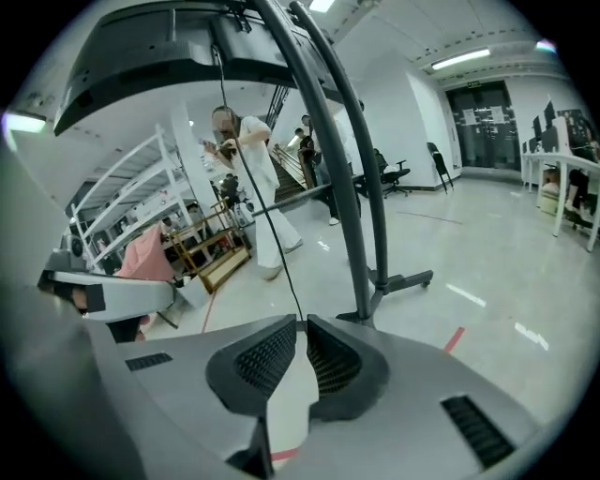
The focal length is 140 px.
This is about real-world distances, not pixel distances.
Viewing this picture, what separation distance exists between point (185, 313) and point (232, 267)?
68.8 cm

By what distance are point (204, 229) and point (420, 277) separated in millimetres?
2267

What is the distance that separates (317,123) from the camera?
0.249m

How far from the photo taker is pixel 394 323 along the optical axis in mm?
526

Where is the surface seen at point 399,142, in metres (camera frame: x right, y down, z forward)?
(2.035, -2.066, 2.157)

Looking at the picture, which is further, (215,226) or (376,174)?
(215,226)

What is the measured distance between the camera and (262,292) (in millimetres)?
1069

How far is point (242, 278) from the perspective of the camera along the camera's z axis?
53.42 inches

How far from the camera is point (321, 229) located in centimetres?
195.5

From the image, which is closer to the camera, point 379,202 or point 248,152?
point 379,202

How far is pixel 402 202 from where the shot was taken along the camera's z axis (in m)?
2.017

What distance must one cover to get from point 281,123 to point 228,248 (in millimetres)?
4826

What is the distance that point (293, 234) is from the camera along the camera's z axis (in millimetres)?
1522

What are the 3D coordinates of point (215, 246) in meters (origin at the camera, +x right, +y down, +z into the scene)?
(-1.259, 0.038, 1.931)

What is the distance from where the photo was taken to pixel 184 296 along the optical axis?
102.8 centimetres

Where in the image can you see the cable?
(273, 235)

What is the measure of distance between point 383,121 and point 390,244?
2962mm

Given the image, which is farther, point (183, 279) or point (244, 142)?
point (183, 279)
